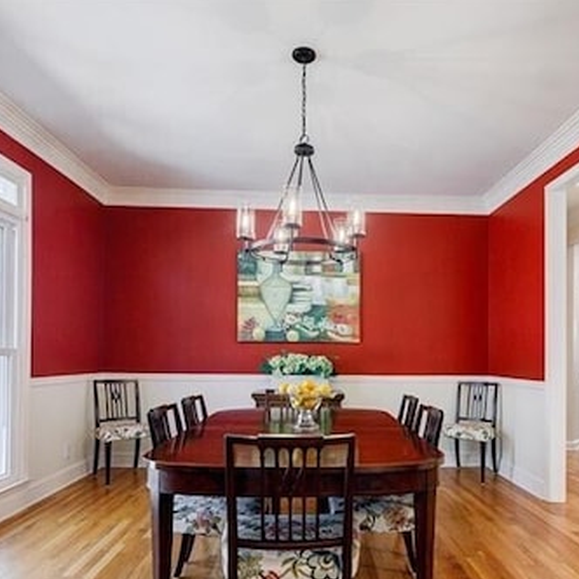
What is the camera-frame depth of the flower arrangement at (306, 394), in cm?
266.6
